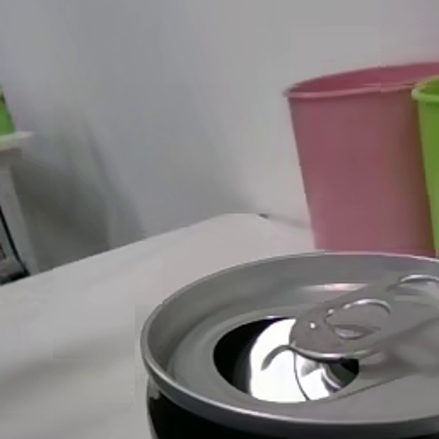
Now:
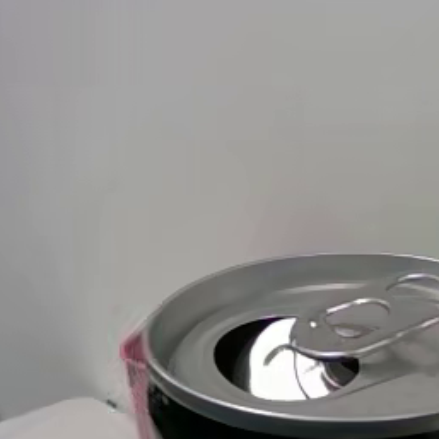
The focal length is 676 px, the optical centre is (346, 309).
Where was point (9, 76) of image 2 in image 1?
out of view
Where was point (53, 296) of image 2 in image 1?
[196, 111]
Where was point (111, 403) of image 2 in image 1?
[262, 214]
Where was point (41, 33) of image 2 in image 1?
out of view
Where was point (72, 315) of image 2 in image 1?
[216, 126]
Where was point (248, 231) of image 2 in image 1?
out of view
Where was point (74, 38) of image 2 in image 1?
out of view
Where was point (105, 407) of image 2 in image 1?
[254, 217]
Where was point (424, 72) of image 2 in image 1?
out of view
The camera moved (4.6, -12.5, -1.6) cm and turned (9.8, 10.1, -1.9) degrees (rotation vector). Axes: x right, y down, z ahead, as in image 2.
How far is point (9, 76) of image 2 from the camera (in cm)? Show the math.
Same point in image 1: out of view, so can't triangulate
Estimated depth ≈ 98.2 cm
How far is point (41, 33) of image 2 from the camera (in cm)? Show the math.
Same point in image 1: out of view, so can't triangulate
Estimated depth ≈ 88.3 cm
